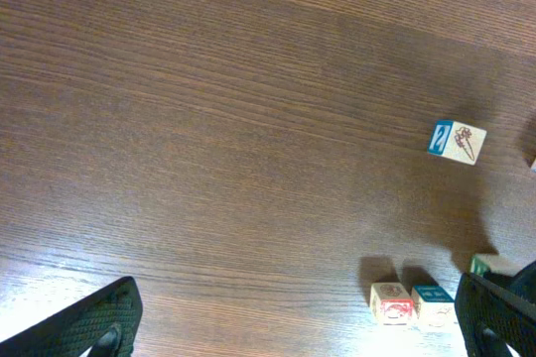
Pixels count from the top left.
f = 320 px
> How much farther forward along the approach axis is the numbered block at (457,139) than the fingertips?
7.1 inches
> How far does the numbered block at (457,139) sit to either side of the jaws?
5.1 inches to the right
